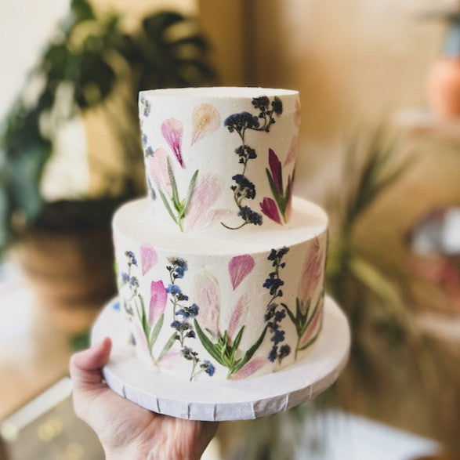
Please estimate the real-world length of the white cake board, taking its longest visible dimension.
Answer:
~21 cm.
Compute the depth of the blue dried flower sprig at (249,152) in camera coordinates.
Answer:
~68 cm.
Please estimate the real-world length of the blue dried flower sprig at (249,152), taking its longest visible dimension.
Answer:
~12 cm.
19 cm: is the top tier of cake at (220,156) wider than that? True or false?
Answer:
False.
